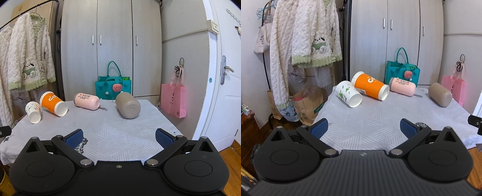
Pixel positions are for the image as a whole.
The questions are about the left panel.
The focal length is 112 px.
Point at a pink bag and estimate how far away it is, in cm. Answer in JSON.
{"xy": [173, 101], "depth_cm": 91.7}
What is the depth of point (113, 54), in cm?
101.3
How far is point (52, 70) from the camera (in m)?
0.88
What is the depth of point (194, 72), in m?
0.69
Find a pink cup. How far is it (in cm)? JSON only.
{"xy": [86, 101], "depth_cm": 45.1}
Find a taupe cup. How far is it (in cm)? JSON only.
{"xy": [127, 106], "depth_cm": 38.2}
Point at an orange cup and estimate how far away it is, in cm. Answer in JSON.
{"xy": [53, 105], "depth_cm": 38.5}
